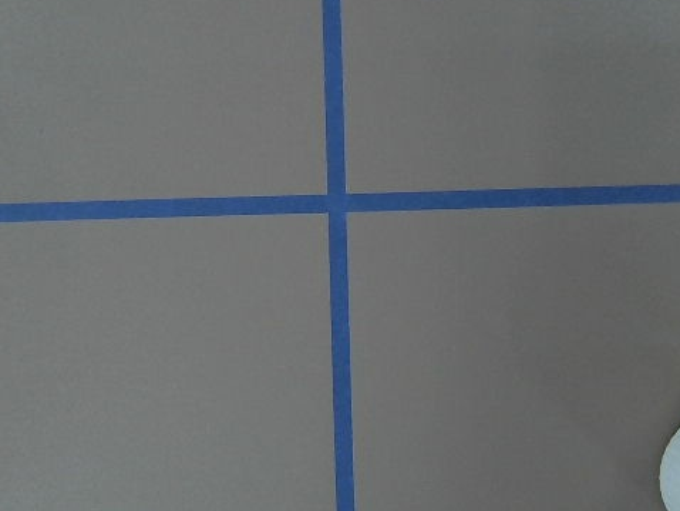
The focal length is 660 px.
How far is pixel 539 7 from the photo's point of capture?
14.28 inches

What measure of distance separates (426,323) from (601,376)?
0.326 feet

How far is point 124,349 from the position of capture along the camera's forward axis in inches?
13.98

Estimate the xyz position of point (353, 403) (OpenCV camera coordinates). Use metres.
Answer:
(0.007, 0.080, 0.357)

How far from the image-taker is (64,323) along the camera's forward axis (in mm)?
355

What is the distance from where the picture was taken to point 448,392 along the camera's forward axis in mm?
358

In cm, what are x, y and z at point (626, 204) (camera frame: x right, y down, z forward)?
(15.5, -2.8, 36.2)

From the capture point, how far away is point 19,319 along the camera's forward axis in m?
0.354

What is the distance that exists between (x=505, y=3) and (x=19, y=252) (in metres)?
0.295

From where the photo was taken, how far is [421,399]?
35.8 centimetres

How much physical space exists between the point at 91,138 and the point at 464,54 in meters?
0.206

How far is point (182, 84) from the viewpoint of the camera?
0.358 metres

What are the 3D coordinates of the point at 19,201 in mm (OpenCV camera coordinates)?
(-173, -29, 355)

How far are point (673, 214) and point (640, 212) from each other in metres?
0.018

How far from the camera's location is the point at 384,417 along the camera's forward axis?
0.357 m

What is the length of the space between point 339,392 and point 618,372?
15.2cm

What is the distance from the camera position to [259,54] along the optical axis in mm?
359

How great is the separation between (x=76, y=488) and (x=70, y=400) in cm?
4.8
